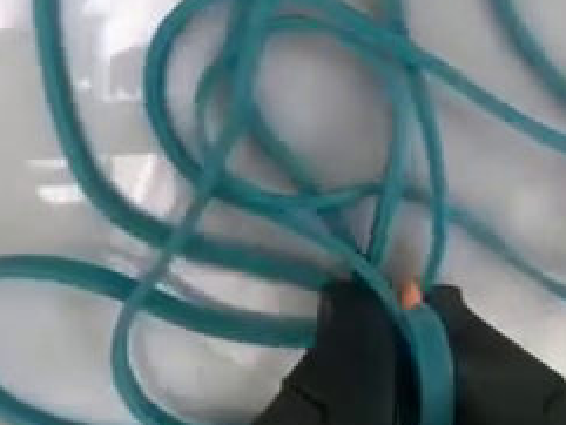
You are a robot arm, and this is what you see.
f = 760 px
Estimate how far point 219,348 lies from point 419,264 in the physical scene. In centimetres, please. 3.2 cm
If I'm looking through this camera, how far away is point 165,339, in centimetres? 11.2 cm
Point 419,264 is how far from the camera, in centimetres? 10.8 cm
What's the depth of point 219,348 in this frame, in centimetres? 11.3 cm
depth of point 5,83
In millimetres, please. 99 mm
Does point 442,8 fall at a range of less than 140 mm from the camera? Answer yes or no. Yes
